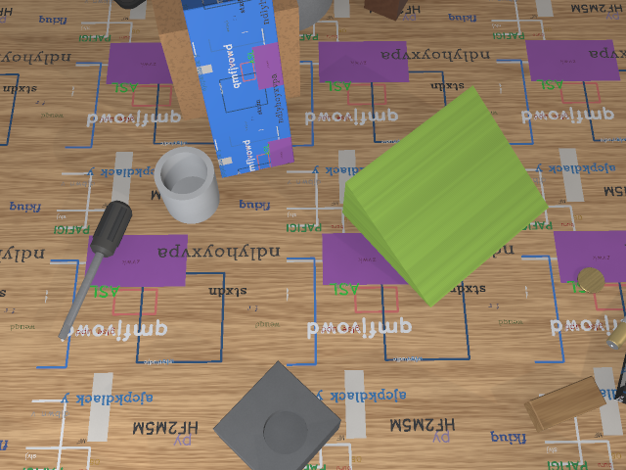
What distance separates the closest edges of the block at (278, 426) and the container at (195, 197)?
13 centimeters.
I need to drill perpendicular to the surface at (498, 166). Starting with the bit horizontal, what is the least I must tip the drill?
62°.
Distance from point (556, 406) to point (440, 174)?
19 centimeters.
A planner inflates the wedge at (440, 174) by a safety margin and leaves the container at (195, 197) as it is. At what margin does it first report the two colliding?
10 centimeters.
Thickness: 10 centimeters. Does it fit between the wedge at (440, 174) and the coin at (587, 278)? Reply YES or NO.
NO.
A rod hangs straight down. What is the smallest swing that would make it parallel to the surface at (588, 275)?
90°.
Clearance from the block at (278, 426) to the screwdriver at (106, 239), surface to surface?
13 centimeters.
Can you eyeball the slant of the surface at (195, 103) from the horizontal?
90°.
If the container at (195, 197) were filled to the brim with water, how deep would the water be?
4 centimeters.
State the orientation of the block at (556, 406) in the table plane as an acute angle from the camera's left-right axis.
21°.
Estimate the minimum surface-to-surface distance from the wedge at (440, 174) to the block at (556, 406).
9 centimeters.
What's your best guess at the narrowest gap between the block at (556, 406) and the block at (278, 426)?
13 centimeters.
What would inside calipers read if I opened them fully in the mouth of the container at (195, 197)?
3 centimeters.
